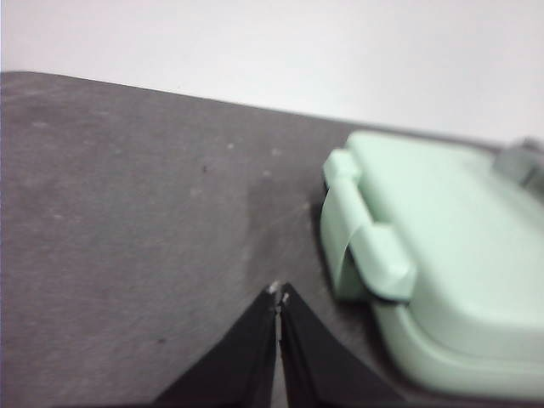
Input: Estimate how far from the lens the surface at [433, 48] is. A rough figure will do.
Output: 687 mm
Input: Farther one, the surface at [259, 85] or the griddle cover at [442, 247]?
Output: The surface at [259, 85]
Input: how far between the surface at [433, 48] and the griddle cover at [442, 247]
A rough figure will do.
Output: 568 mm
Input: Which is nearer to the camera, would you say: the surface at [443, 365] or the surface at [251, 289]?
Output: The surface at [443, 365]
